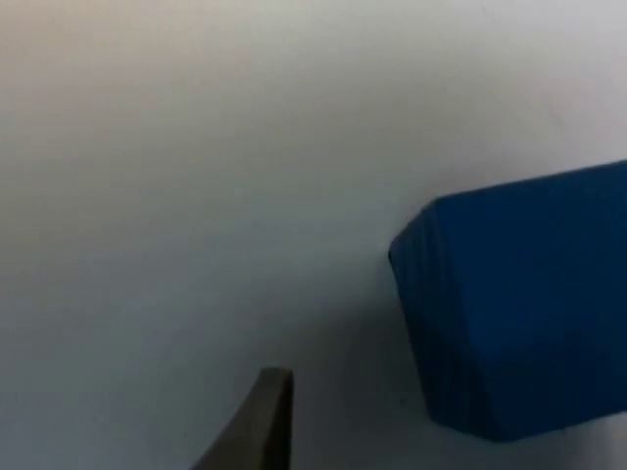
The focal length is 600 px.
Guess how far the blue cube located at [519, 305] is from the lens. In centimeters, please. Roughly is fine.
12
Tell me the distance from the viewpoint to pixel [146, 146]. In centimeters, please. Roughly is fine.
17
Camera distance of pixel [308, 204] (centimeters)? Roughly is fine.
17
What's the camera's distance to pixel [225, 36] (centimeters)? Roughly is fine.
18
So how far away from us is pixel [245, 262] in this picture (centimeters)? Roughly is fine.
17
